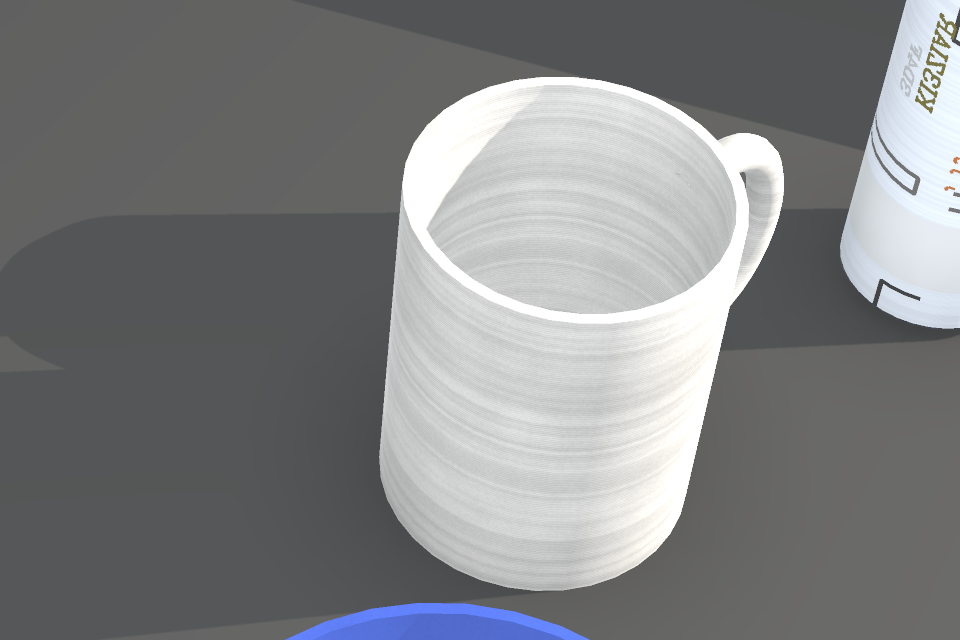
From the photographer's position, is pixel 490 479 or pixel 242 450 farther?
pixel 242 450

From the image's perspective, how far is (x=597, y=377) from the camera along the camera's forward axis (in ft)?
1.899

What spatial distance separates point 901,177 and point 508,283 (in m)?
0.111

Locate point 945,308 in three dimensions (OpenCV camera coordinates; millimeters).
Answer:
(131, -3, 701)

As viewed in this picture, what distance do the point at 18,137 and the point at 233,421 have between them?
0.413 feet

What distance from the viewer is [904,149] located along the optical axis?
2.202ft

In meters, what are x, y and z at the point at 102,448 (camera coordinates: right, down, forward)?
(-0.100, 0.034, 0.660)

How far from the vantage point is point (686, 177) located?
24.47 inches

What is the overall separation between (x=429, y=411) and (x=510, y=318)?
0.167 ft

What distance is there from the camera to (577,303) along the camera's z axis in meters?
0.675

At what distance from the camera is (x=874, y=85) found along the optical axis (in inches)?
30.81

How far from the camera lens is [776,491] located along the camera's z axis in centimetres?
66.9

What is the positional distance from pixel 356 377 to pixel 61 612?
10.9 cm

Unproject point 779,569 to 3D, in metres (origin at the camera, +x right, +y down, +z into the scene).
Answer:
(0.078, 0.065, 0.651)

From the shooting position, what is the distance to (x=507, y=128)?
62.5 cm

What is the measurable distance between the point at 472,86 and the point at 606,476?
19.5 centimetres

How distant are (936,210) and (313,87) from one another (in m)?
0.198

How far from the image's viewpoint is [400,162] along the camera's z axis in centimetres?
74.2

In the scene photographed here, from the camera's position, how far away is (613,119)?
0.624 meters

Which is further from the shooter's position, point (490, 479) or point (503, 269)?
point (503, 269)

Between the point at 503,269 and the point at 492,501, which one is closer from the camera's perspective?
the point at 492,501
